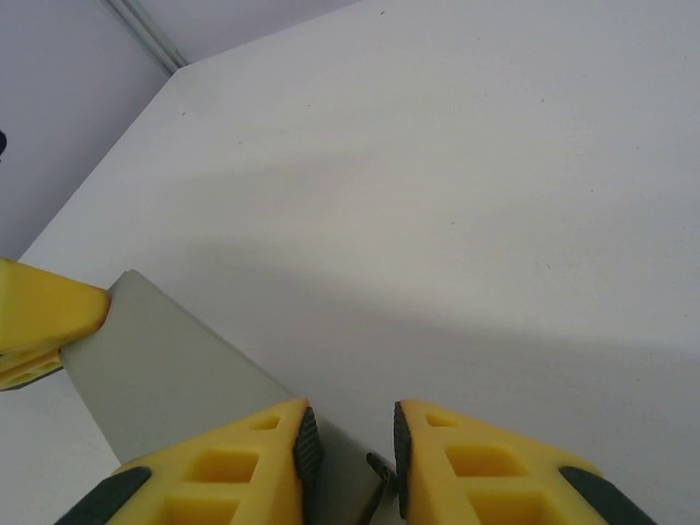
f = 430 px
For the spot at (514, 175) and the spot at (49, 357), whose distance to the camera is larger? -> The spot at (514, 175)
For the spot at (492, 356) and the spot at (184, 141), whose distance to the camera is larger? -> The spot at (184, 141)
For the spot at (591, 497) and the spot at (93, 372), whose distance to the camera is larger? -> The spot at (93, 372)
